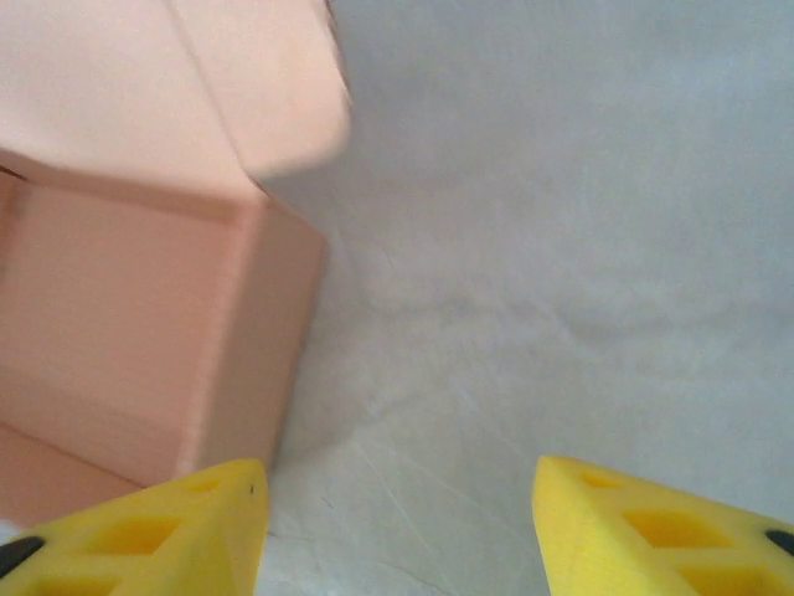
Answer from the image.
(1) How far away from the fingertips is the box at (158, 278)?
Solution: ~0.135 metres
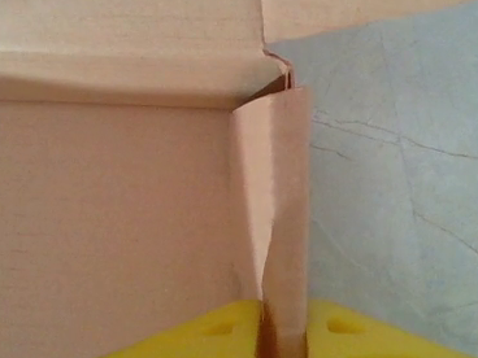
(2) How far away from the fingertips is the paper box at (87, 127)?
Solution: ~0.066 metres
